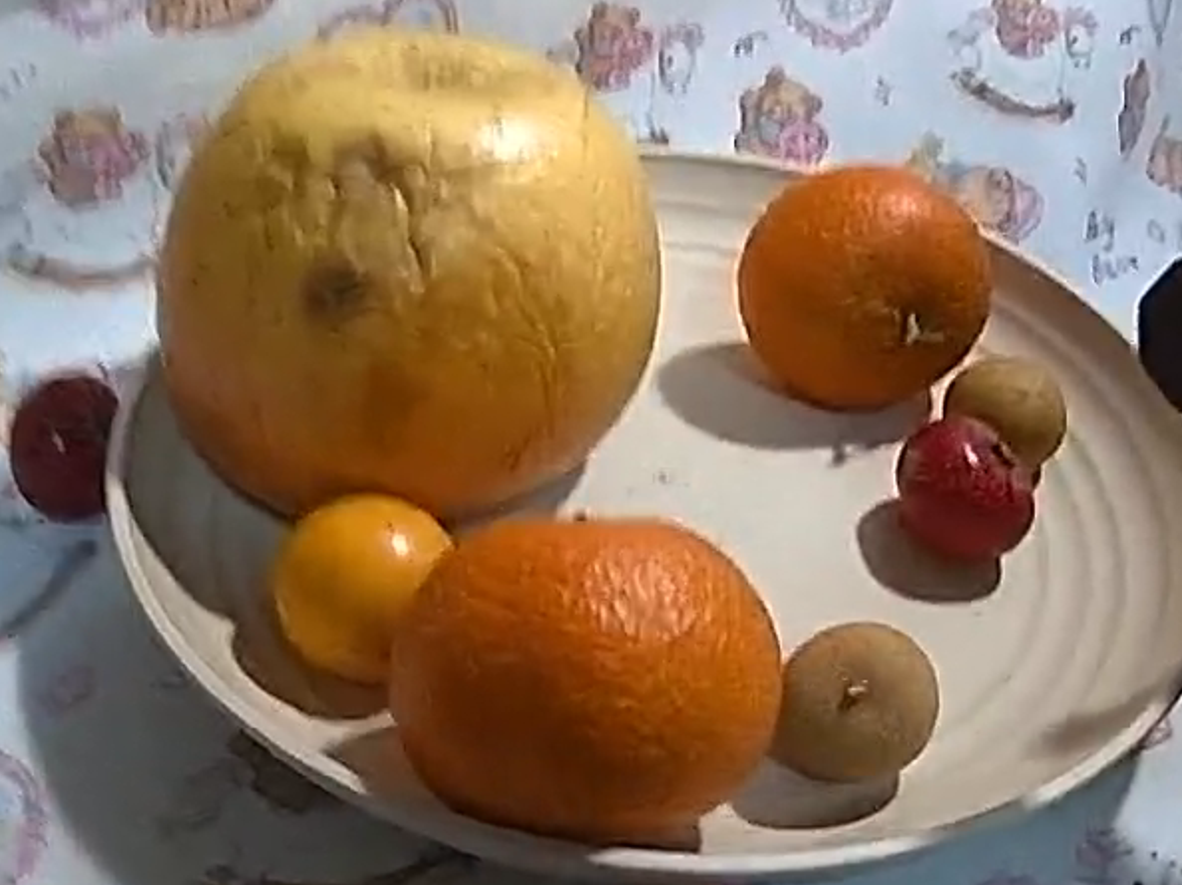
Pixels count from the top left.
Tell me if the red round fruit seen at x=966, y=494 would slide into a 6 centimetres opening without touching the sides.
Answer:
Yes
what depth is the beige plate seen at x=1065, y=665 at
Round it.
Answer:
20 centimetres
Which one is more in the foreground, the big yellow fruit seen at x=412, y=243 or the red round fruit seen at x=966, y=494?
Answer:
The big yellow fruit
